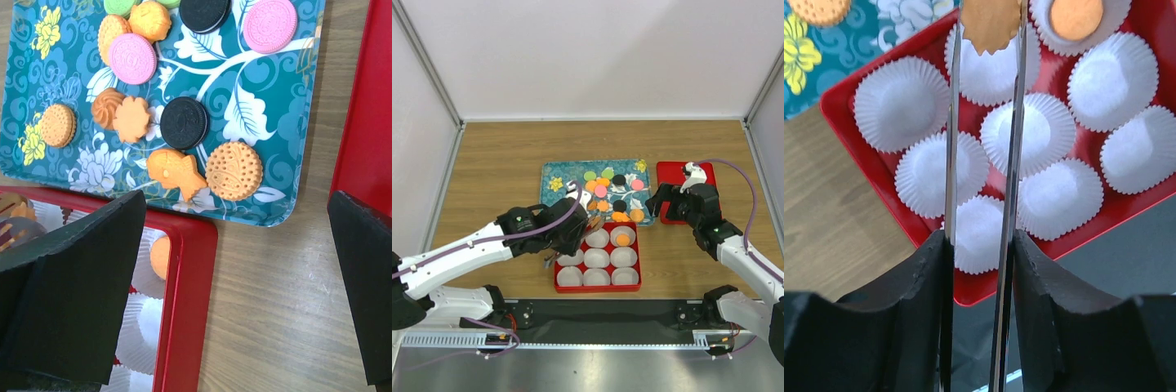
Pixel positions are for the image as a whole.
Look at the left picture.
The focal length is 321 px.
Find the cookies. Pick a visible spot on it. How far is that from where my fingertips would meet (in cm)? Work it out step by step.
Where the fingertips would meet: pixel (232, 233), depth ≈ 14.9 cm
Cookies: pixel (185, 122), depth ≈ 27.3 cm
Forward = object depth − fingertip depth = 27.3 − 14.9 = 12.4 cm
Right of the fingertips ≈ -4.1 cm
Down from the fingertips ≈ -8.1 cm
Total distance = √(forward² + right² + down²) = √(12.4² + (-4.1)² + (-8.1)²) = 15.4 cm
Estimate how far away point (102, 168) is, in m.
0.331
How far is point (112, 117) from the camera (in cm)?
31.2
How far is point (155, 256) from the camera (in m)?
0.291
